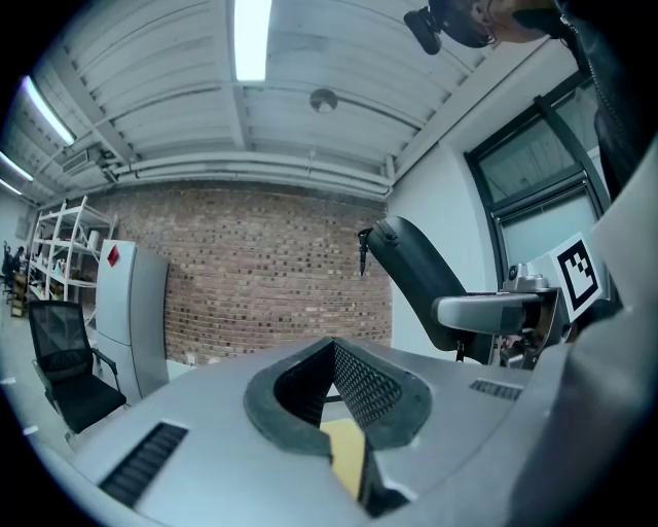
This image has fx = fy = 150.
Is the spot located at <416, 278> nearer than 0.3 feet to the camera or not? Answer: No
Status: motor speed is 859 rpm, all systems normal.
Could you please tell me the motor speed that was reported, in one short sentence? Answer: The reported motor speed is 859 rpm.
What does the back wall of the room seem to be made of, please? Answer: Exposed bricks
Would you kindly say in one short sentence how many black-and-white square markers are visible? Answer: There is one black-and-white square marker.
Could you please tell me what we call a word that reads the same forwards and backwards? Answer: A palindrome
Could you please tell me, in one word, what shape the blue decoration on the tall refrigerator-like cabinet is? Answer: Red
